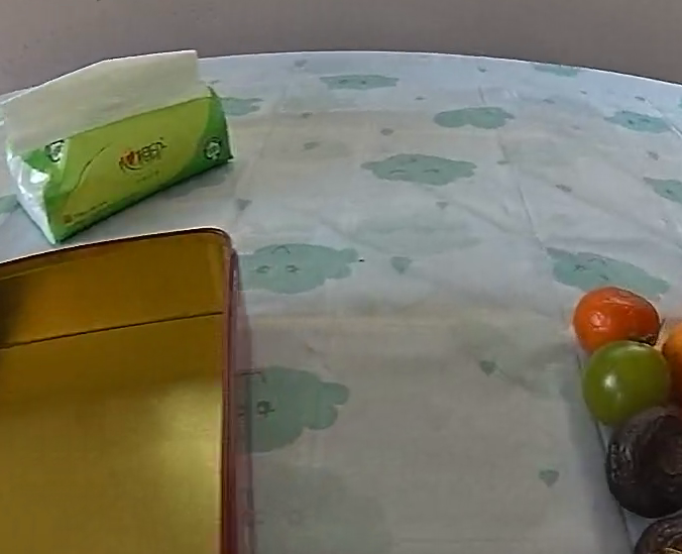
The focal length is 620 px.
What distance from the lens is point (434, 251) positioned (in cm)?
33.0

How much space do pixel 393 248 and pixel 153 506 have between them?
0.18 metres

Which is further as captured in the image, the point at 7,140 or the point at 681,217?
the point at 681,217

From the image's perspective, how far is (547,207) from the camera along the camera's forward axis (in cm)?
36.7

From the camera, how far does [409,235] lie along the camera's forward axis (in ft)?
1.13

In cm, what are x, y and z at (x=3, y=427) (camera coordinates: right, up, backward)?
(-15.5, -5.7, -24.7)

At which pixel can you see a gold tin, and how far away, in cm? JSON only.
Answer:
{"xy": [229, 447], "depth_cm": 17.4}

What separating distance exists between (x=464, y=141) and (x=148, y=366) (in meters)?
0.28

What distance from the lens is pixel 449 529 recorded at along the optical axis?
0.650 ft

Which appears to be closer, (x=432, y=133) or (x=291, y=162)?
(x=291, y=162)

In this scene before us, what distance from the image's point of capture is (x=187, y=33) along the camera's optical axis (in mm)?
828

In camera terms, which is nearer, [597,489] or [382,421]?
[597,489]

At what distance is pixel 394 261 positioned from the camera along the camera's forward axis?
0.32 meters

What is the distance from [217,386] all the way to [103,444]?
54 mm

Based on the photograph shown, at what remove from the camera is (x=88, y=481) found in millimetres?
222

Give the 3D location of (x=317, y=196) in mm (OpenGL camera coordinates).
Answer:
(-15, 50, -383)

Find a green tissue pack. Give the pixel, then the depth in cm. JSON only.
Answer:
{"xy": [119, 156], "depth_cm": 36.4}

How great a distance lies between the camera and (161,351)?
277 millimetres

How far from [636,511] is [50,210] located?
0.35 meters
